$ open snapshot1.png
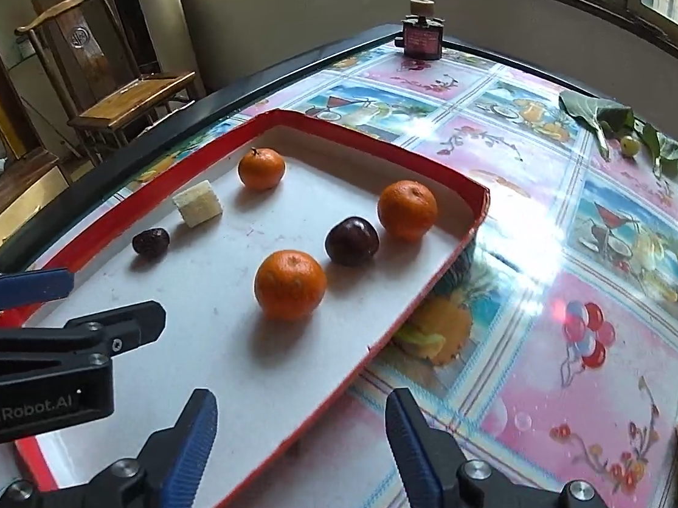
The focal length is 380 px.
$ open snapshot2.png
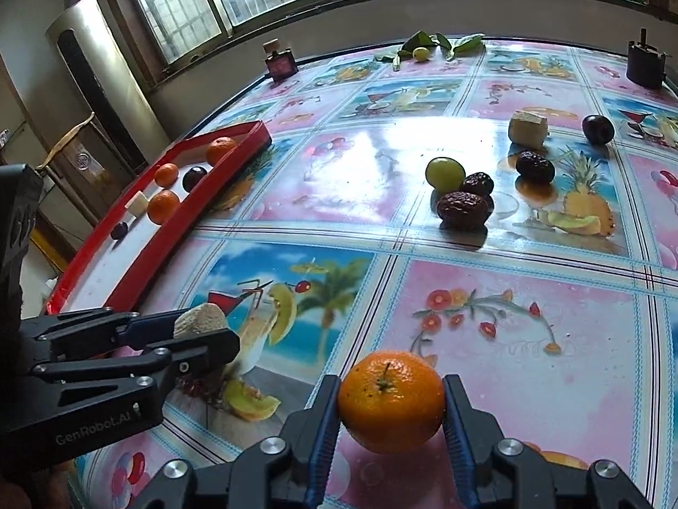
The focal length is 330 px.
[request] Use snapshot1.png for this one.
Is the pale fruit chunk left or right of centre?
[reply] Left
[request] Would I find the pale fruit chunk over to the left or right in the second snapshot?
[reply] Right
